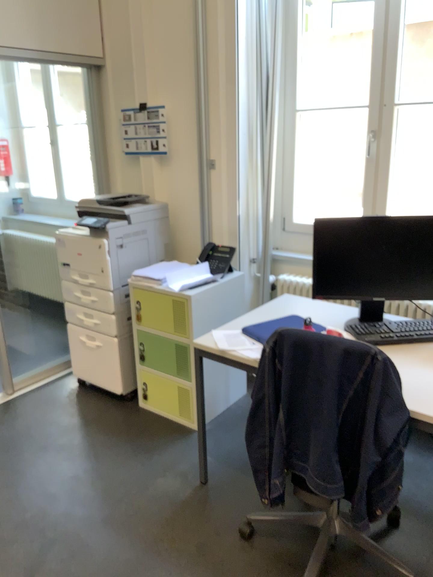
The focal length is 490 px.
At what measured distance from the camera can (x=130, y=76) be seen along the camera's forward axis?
320 cm

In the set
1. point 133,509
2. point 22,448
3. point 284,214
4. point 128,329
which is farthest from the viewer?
point 284,214

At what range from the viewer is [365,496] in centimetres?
156

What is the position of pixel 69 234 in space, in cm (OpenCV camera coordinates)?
(-86, -28, 285)

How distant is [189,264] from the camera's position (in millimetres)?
3129

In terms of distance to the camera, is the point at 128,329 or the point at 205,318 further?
the point at 128,329

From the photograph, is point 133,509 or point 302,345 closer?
point 302,345

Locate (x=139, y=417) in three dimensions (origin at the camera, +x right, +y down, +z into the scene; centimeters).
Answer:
(-44, 79, 284)

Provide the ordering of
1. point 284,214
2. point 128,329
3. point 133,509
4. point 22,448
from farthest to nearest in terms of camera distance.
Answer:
point 284,214 > point 128,329 > point 22,448 > point 133,509

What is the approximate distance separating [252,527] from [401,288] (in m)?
1.18

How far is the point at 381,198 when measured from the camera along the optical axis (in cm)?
281

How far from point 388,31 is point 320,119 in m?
0.61

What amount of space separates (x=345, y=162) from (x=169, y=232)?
1.19 metres

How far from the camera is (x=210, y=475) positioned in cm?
235

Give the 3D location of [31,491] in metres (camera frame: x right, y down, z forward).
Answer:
(-0.86, 0.98, 2.28)

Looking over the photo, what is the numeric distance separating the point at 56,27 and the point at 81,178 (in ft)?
5.76

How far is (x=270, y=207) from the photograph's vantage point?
3.21 metres

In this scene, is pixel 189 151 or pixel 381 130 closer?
pixel 381 130

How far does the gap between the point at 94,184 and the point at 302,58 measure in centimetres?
188

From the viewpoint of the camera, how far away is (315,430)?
4.97ft

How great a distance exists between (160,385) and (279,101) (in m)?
1.90

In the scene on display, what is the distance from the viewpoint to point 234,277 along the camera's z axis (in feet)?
9.46

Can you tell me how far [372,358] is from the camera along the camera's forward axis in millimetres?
1472
